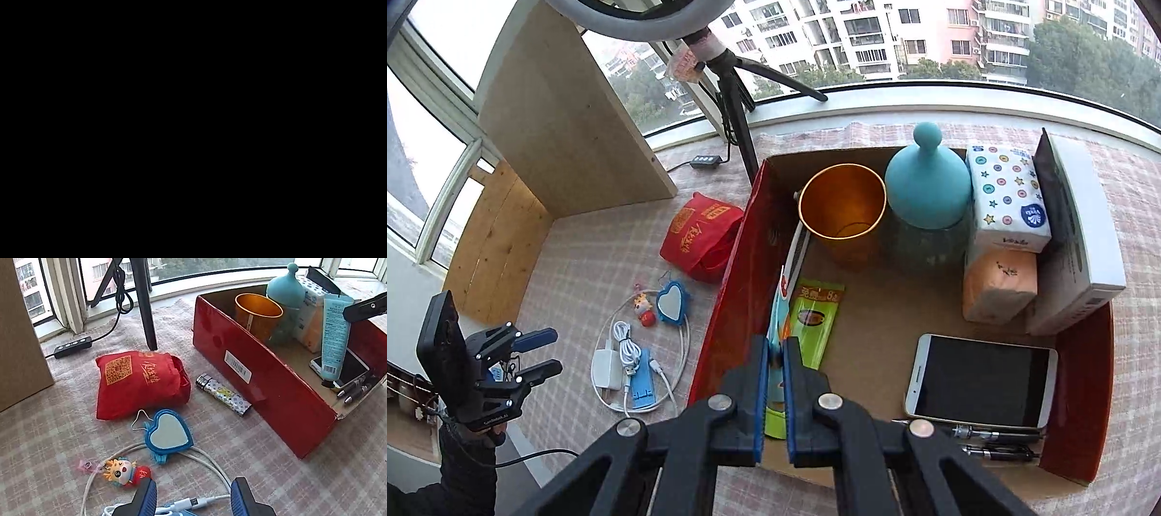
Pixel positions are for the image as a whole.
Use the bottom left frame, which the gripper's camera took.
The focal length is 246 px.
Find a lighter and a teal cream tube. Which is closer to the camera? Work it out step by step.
Lighter: pixel (224, 395), depth ≈ 31.8 cm
Teal cream tube: pixel (334, 336), depth ≈ 23.6 cm
Compare the depths: 23.6 < 31.8
Closer to the camera: teal cream tube
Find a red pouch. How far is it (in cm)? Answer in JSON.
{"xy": [138, 380], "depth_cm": 28.1}
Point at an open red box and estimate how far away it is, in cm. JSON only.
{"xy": [262, 384], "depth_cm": 28.3}
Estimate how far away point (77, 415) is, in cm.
29.8
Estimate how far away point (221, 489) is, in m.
0.255
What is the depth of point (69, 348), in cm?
35.6
